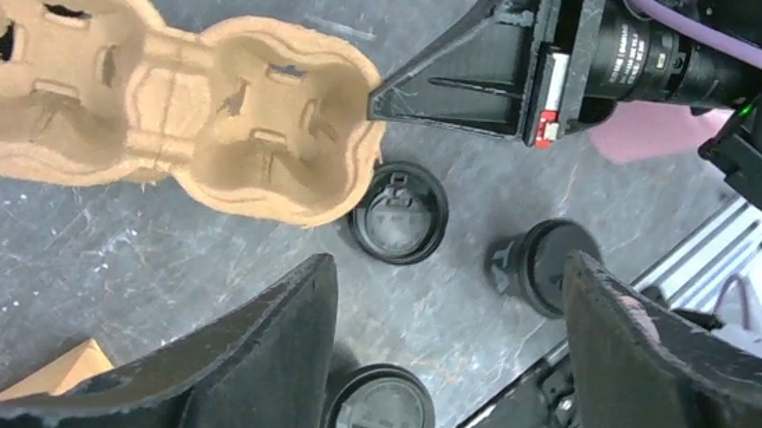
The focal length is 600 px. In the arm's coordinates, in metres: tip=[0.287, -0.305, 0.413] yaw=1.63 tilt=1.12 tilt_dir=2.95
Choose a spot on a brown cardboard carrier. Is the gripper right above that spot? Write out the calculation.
Brown cardboard carrier: at (47, 89)
Spot straight below the gripper: (233, 283)
Gap right in the image ≈ -0.117 m
Gap up in the image ≈ 0.090 m
Image right, in the arm's axes = (cos(yaw), sin(yaw)) = (cos(1.63), sin(1.63)) = (-0.059, 0.998)
Image up, in the arm's axes = (-sin(yaw), cos(yaw)) = (-0.998, -0.059)
Move = gap right × image right + gap up × image up = -0.117 × (-0.059, 0.998) + 0.090 × (-0.998, -0.059) = (-0.083, -0.122) m
Target = tip + move = (0.287, -0.305) + (-0.083, -0.122) = (0.204, -0.427) m
Distance to move = √((-0.083)² + (-0.122)²) = 0.148 m
Lined up (within 0.02 m)? 0.148 ≥ 0.02, so no
